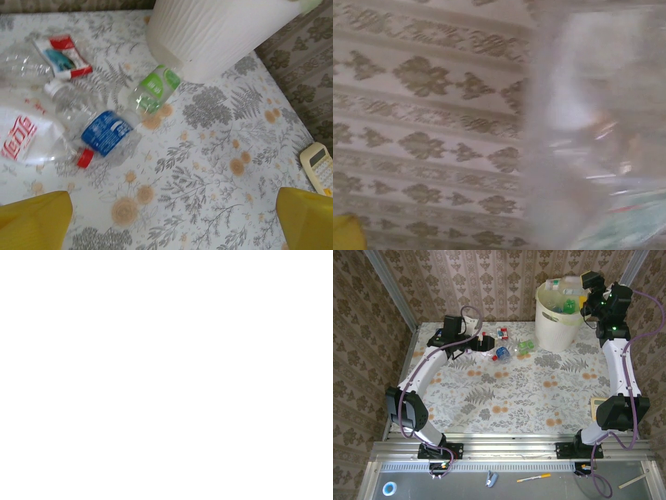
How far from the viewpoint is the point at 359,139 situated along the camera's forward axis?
0.57 metres

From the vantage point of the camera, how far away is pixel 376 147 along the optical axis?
0.58m

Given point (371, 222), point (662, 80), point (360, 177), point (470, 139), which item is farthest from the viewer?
point (371, 222)

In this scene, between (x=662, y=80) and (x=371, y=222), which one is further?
(x=371, y=222)

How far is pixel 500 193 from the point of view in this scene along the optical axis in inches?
25.38

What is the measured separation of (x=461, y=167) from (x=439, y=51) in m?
0.23

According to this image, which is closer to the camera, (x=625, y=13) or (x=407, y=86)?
(x=625, y=13)

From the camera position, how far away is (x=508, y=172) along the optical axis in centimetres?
59.5

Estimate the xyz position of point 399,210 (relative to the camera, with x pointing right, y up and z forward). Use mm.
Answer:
(-187, -160, 728)

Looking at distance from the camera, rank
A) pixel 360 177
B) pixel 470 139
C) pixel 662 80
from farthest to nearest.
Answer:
pixel 360 177
pixel 470 139
pixel 662 80

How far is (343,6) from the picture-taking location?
0.39m

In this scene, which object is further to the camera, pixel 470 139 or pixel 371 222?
pixel 371 222

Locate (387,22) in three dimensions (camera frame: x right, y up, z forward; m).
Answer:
(-0.122, 0.112, 0.402)

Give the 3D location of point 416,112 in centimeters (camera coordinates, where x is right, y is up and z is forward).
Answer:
(-11.0, 1.9, 50.8)

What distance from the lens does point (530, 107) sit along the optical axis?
1.535ft

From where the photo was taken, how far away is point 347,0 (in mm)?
387

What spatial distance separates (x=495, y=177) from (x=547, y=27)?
306 millimetres

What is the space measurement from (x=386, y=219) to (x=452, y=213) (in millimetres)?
143

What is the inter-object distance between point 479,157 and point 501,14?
0.26m

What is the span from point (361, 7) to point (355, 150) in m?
0.27

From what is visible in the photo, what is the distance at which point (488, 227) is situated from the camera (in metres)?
0.75

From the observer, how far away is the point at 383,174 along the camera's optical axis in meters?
0.64
